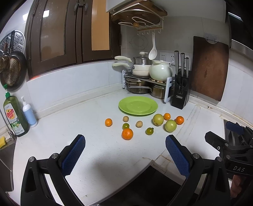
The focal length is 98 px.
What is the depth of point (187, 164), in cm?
5.7
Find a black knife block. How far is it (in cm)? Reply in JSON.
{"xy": [180, 93], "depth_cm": 50.2}
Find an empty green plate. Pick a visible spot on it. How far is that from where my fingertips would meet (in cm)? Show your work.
Where the fingertips would meet: pixel (125, 132), depth: about 13.1 cm
Empty green plate: pixel (138, 105), depth: about 56.0 cm
Forward = object depth - fingertip depth = 56.0 - 13.1 = 42.9 cm
Right of the fingertips: about 7.6 cm
Down from the fingertips: about -4.5 cm
Straight-line distance = sqrt(forward^2 + right^2 + down^2) = sqrt(42.9^2 + 7.6^2 + (-4.5)^2) = 43.8 cm
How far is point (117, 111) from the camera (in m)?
0.516
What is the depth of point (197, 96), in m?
0.568
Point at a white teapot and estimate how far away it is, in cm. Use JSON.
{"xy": [160, 71], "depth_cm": 52.6}
